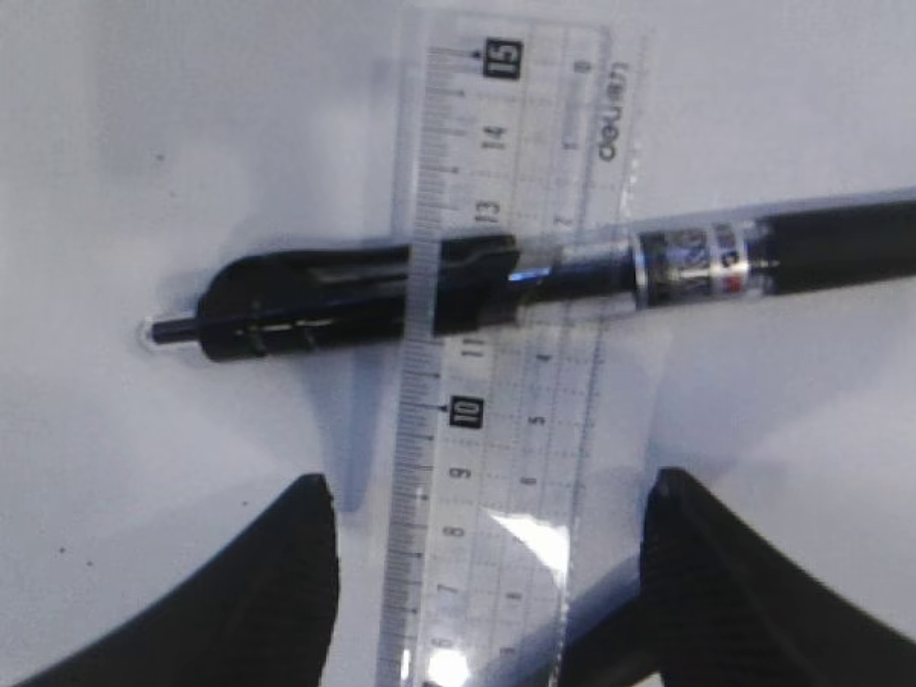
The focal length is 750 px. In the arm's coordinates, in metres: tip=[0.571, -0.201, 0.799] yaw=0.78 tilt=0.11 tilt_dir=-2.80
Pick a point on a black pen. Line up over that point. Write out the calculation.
Black pen: pixel (285, 300)
Where the gripper would land: (483, 492)
Offset right in the picture: about -0.030 m
Offset up in the picture: about 0.031 m
Picture right, in the arm's axes = (cos(yaw), sin(yaw)) = (cos(0.78), sin(0.78)) = (0.711, 0.703)
Picture up, in the arm's axes = (-sin(yaw), cos(yaw)) = (-0.703, 0.711)
Move = offset right * picture right + offset up * picture up = -0.030 * (0.711, 0.703) + 0.031 * (-0.703, 0.711) = (-0.043, 0.001) m
Target = tip + move = (0.571, -0.201) + (-0.043, 0.001) = (0.528, -0.200) m
Distance to move = sqrt((-0.043)^2 + 0.001^2) = 0.043 m
Lined up before moving (within 0.02 m)? 0.043 >= 0.02, so no
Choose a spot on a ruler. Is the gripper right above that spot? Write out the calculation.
Ruler: pixel (520, 105)
Where the gripper would land: (483, 492)
Offset right in the picture: about 0.005 m
Offset up in the picture: about 0.059 m
Picture right, in the arm's axes = (cos(yaw), sin(yaw)) = (cos(0.78), sin(0.78)) = (0.711, 0.703)
Picture up, in the arm's axes = (-sin(yaw), cos(yaw)) = (-0.703, 0.711)
Move = offset right * picture right + offset up * picture up = 0.005 * (0.711, 0.703) + 0.059 * (-0.703, 0.711) = (-0.038, 0.045) m
Target = tip + move = (0.571, -0.201) + (-0.038, 0.045) = (0.533, -0.156) m
Distance to move = sqrt((-0.038)^2 + 0.045^2) = 0.059 m
Lined up (within 0.02 m)? 0.059 >= 0.02, so no
